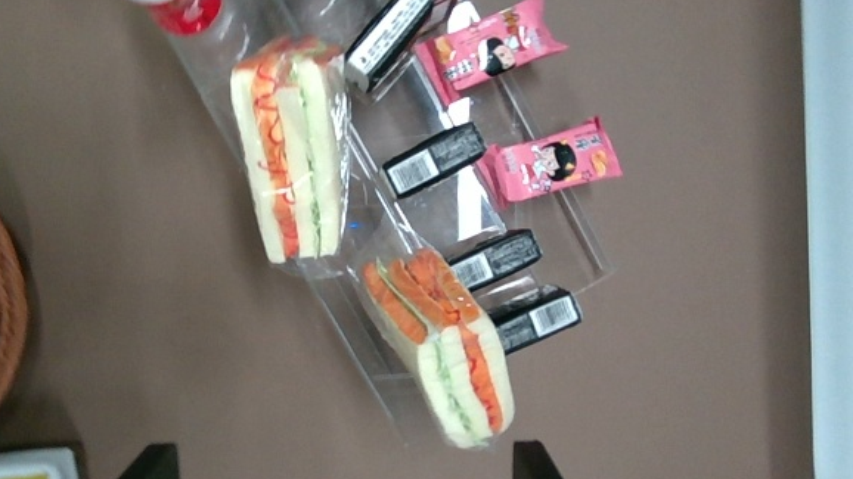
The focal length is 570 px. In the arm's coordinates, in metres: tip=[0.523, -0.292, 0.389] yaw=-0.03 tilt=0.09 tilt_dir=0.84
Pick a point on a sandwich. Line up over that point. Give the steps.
Sandwich: pixel (434, 324)
Where the gripper would land: (354, 286)
Gap right in the image ~ 0.043 m
Gap up in the image ~ 0.006 m, ignoring height (the point only appears below the landing spot because of the viewpoint)
Image right, in the arm's axes = (cos(yaw), sin(yaw)) = (cos(-0.03), sin(-0.03)) = (1.000, -0.030)
Image up, in the arm's axes = (-sin(yaw), cos(yaw)) = (0.030, 1.000)
Move = gap right * image right + gap up * image up = 0.043 * (1.000, -0.030) + 0.006 * (0.030, 1.000) = (0.043, 0.005) m
Target = tip + move = (0.523, -0.292) + (0.043, 0.005) = (0.566, -0.287) m
Length of the move = sqrt(0.043**2 + 0.005**2) = 0.043 m
Lined up to begin with (within 0.02 m)? 0.043 >= 0.02, so no
